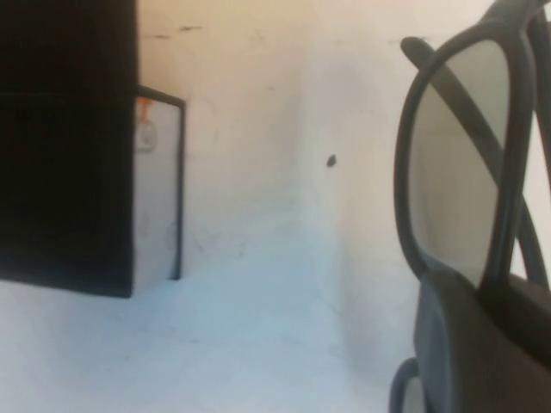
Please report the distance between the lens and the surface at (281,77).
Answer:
Looks like 0.171 m.
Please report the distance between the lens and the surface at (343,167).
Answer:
Looks like 0.168 m.
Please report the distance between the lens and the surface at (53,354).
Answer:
Looks like 0.201 m.
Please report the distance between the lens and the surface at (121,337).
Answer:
Looks like 0.193 m.
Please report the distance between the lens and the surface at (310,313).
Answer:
Looks like 0.173 m.
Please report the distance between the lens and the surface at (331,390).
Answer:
Looks like 0.174 m.
